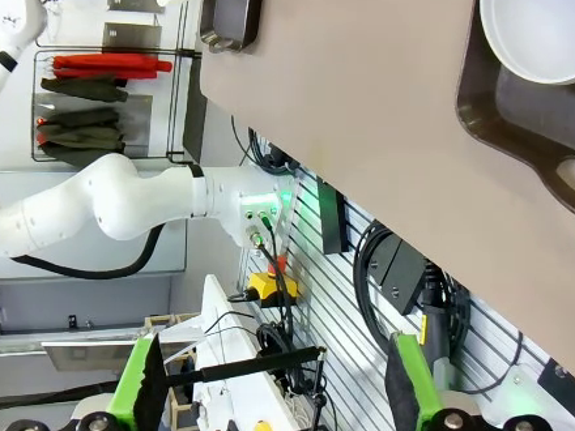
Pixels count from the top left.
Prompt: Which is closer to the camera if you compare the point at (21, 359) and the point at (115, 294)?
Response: The point at (21, 359)

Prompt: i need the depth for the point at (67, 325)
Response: About 14.6 ft

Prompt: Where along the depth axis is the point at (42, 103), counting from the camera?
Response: About 11.8 ft

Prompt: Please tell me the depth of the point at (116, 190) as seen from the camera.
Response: About 2.9 ft

